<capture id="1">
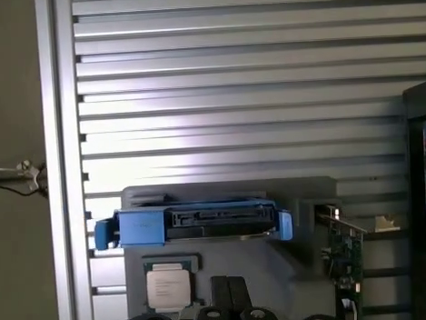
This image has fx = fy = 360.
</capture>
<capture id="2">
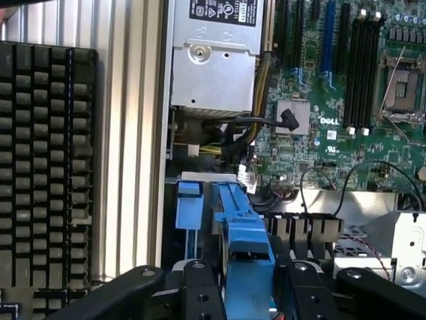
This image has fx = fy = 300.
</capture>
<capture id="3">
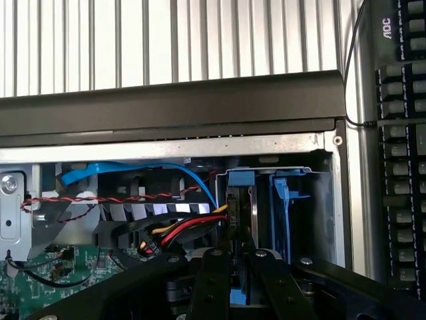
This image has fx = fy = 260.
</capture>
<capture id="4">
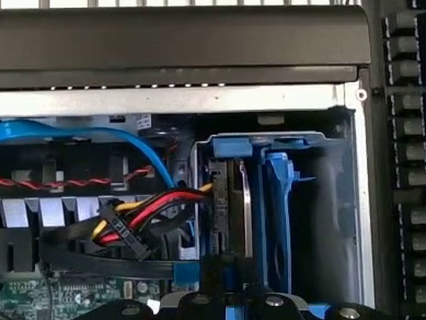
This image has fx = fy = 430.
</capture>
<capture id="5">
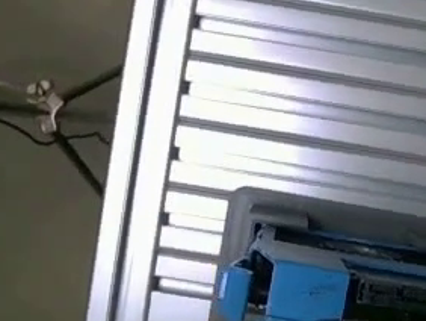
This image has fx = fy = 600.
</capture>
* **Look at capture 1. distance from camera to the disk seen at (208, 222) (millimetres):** 210
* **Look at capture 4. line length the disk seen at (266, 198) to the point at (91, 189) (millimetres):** 96
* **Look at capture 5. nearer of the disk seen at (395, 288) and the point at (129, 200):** disk seen at (395, 288)
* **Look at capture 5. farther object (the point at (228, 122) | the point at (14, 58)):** point at (14, 58)
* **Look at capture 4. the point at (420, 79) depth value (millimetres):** 344
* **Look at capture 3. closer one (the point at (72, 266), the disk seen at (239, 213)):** disk seen at (239, 213)
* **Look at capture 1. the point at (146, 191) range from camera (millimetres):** 355
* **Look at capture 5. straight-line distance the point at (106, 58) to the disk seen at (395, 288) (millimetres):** 1100
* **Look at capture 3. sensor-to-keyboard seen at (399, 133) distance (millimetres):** 265
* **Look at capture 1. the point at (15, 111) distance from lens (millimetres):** 1191
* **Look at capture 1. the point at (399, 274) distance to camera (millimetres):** 371
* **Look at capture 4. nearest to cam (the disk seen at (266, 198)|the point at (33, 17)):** point at (33, 17)
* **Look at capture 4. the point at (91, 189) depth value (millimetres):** 236
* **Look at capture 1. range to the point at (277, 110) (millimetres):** 372
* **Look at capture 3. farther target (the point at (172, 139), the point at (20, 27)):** point at (20, 27)
